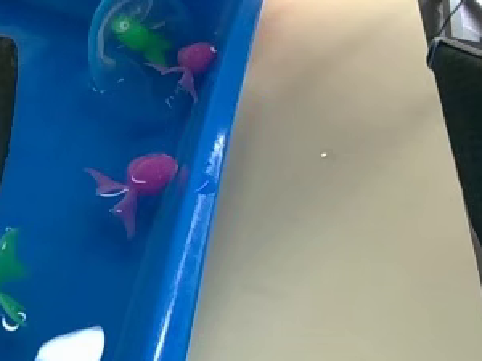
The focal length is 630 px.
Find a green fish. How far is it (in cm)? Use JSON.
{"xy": [135, 37], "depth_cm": 30.8}
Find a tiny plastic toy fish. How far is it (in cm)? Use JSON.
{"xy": [4, 267], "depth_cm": 20.9}
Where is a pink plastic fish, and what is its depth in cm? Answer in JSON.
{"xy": [150, 170], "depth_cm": 24.9}
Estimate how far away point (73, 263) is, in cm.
21.9
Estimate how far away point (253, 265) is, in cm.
25.1
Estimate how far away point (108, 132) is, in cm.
27.7
